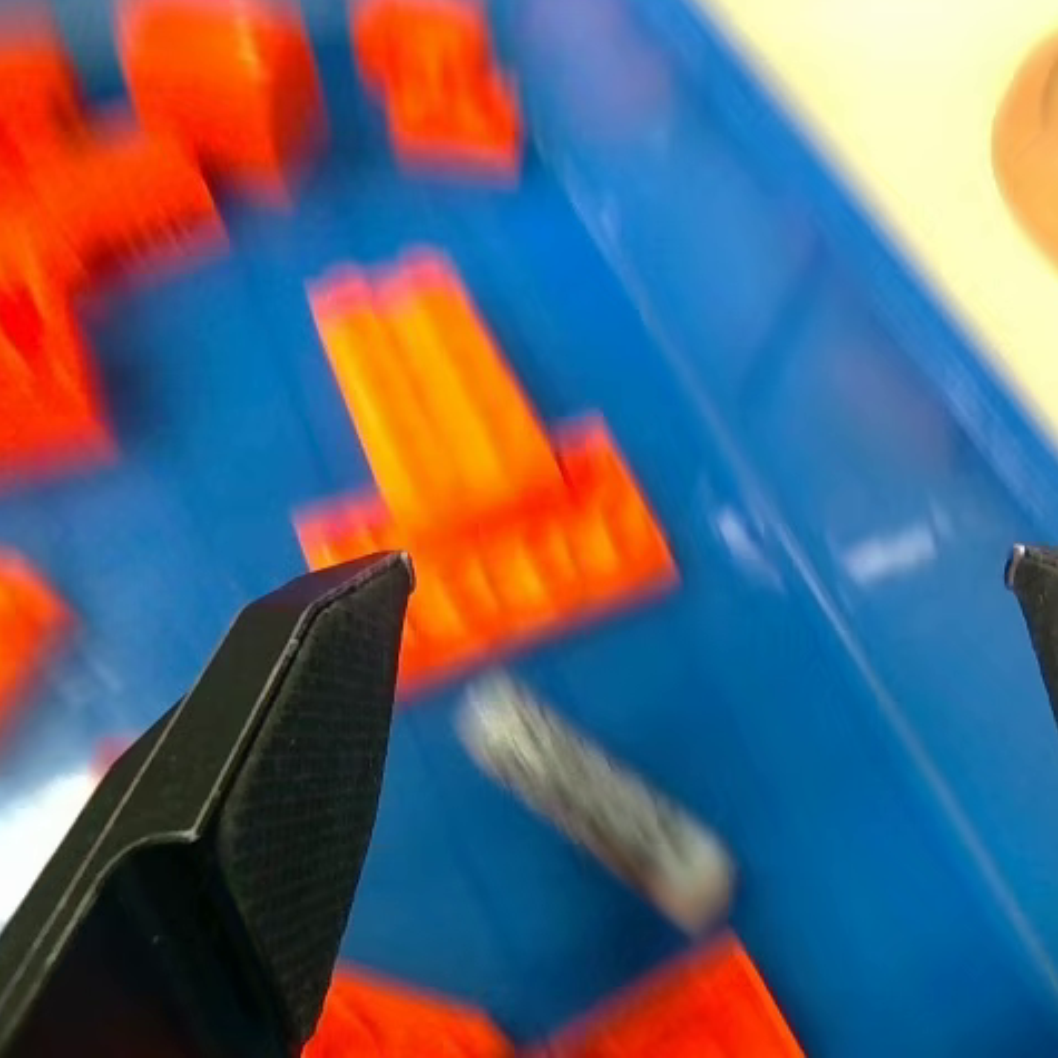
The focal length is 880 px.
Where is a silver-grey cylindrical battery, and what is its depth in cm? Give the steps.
Position in the image: (609, 811)
Opposite edges: (466, 695), (727, 904)
Apparent span = sqrt((727 - 466)**2 + (904 - 695)**2) = 334 px
True span ~ 5.6 cm
Distance = focal length * true span / apparent span = 880 * 5.6 / 334 = 14.8 cm
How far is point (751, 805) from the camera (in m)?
0.15
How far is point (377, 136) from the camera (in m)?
0.22
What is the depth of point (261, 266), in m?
0.20
